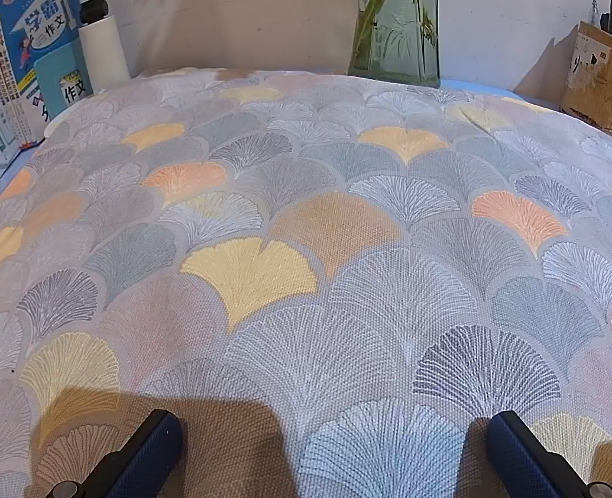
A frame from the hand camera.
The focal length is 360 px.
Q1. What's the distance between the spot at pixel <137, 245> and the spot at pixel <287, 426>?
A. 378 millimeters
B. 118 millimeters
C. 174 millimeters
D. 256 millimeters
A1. B

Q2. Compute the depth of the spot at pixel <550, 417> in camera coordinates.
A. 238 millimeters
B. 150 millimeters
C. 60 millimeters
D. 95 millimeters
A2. D

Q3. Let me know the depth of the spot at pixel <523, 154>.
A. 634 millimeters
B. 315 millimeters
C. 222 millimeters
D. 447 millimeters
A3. C

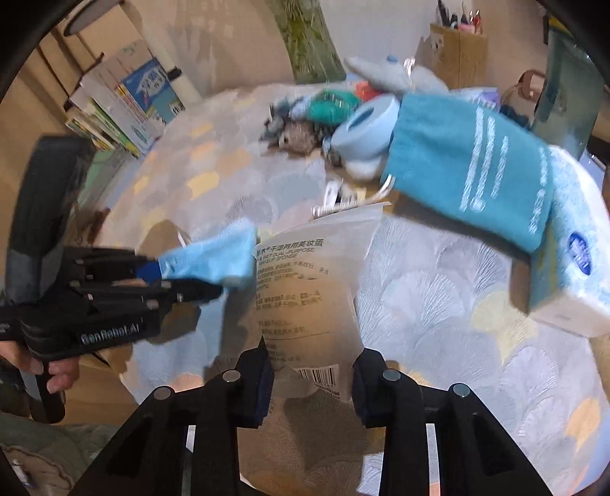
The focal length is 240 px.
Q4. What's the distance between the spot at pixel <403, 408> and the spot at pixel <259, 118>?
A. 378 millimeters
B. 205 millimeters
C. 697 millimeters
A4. A

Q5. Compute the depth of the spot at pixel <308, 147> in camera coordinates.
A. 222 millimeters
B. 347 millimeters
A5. A

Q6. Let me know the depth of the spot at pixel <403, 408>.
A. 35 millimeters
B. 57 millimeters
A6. B

